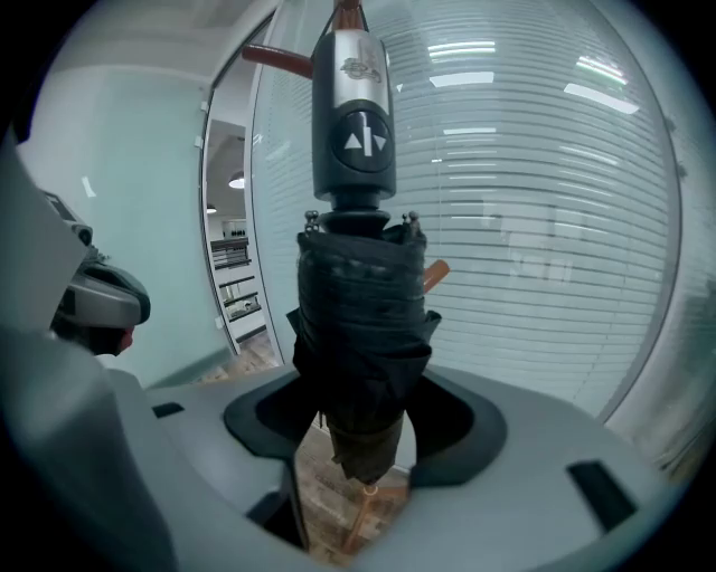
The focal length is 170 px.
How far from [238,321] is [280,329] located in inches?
83.49

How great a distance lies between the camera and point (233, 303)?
2622 mm

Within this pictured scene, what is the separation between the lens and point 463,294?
10.15 inches

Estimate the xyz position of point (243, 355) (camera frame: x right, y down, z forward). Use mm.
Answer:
(-1130, 707, 1376)

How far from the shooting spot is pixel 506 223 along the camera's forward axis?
0.648 feet

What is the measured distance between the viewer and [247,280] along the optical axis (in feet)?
9.763

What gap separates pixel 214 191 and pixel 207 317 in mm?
3334

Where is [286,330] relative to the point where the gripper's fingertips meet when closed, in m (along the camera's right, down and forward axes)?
(-0.244, 0.109, 0.438)

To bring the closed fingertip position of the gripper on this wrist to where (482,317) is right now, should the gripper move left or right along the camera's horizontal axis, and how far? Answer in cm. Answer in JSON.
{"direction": "right", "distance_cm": 21.8}

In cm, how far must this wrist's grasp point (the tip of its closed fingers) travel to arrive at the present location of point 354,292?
6.5

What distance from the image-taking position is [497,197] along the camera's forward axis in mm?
193

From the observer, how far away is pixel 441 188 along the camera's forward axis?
0.232 meters

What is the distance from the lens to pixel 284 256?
1.481 feet

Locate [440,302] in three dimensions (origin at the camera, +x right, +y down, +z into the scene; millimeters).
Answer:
(142, 34, 281)

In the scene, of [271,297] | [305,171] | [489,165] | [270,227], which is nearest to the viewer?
[489,165]

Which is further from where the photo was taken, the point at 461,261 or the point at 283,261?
the point at 283,261

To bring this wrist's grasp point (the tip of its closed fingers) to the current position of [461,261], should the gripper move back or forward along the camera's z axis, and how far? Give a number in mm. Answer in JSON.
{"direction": "forward", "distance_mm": 141}

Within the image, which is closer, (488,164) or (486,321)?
(488,164)

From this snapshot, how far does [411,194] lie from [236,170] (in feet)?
12.694

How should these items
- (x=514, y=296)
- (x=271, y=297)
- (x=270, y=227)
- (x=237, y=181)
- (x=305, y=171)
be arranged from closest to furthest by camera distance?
(x=514, y=296), (x=305, y=171), (x=270, y=227), (x=271, y=297), (x=237, y=181)

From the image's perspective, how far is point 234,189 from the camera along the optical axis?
9.561 feet

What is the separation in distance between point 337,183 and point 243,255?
13.213 feet

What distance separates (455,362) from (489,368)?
69 mm

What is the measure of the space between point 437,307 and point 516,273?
5.60 inches

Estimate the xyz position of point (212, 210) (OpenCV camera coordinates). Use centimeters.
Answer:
(-384.6, -189.2, 336.2)

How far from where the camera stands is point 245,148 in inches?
16.67
